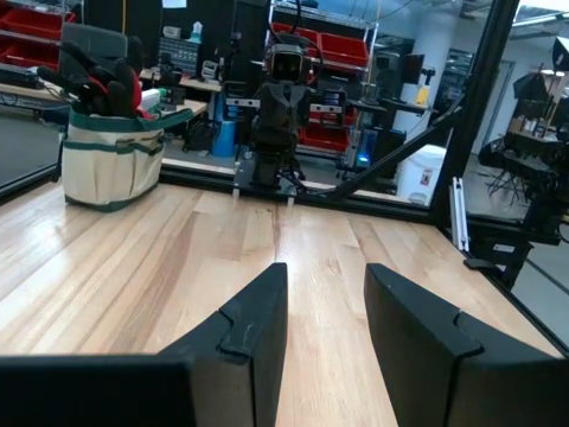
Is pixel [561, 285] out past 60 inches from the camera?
yes
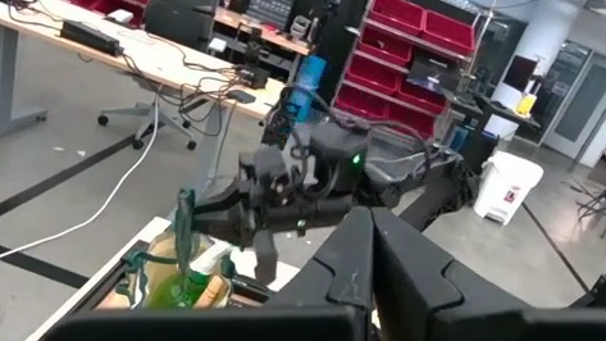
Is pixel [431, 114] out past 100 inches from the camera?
yes
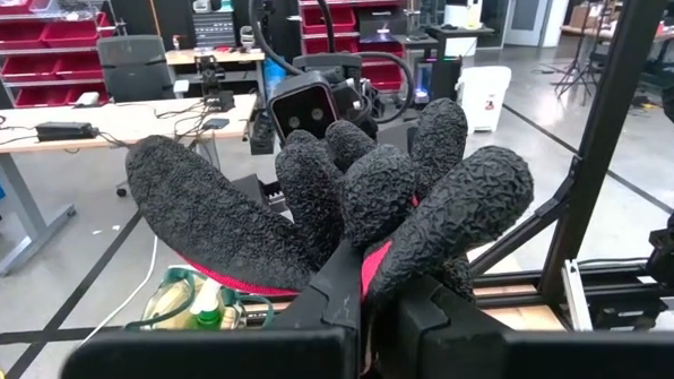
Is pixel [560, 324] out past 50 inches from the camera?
no
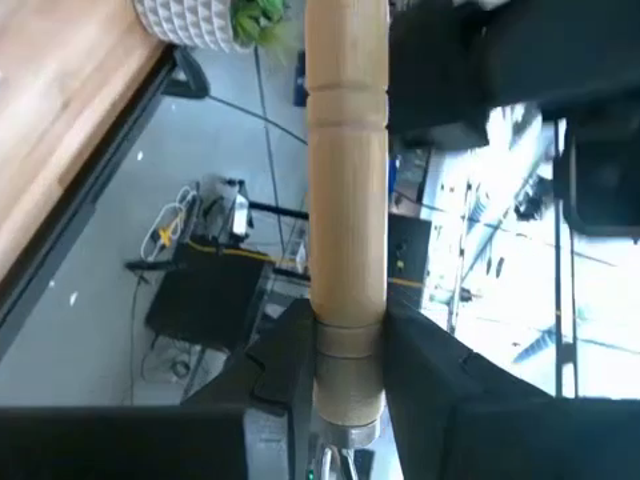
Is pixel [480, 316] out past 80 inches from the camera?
yes
